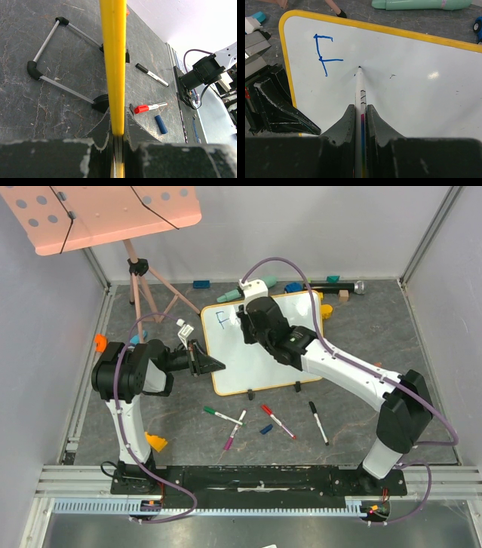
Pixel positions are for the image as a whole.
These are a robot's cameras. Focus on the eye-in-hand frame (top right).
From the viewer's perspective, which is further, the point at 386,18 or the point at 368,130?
the point at 386,18

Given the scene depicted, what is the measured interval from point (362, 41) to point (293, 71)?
106 mm

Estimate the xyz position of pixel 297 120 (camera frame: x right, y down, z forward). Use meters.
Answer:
(-0.107, 0.051, 0.256)

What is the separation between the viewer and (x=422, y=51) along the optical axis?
157mm

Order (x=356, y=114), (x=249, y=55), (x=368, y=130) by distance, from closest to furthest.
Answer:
(x=368, y=130) < (x=356, y=114) < (x=249, y=55)

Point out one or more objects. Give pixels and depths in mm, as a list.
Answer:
- white marker (359, 89): 148 mm

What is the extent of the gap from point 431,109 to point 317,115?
6.60 inches

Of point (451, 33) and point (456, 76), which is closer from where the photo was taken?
point (456, 76)

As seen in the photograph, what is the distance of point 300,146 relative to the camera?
33mm

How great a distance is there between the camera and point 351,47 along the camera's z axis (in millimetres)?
173

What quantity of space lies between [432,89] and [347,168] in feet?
0.470

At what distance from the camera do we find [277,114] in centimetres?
25.1

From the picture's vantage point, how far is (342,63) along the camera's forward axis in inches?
7.37

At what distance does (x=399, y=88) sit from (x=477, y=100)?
0.083 m

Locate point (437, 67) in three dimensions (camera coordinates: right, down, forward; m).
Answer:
(0.076, -0.022, 0.162)

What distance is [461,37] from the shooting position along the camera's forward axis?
386 mm

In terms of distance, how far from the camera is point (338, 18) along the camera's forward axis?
0.526 ft

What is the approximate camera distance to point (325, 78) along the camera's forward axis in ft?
0.674
